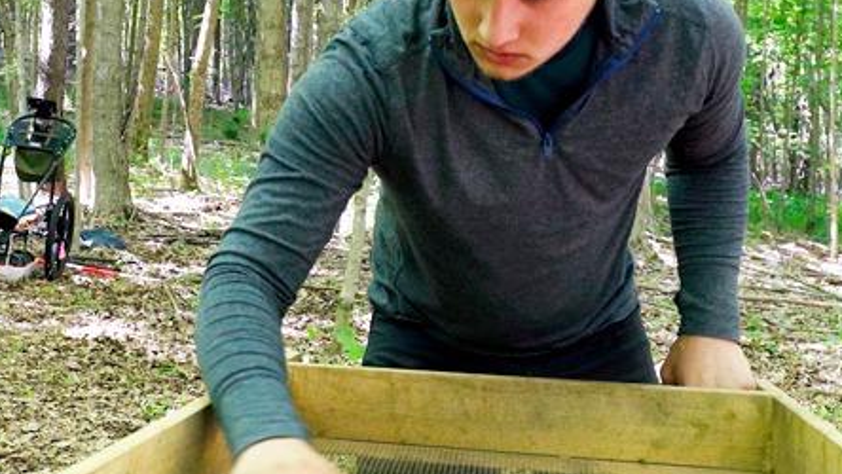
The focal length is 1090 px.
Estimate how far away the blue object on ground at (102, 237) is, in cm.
931.2
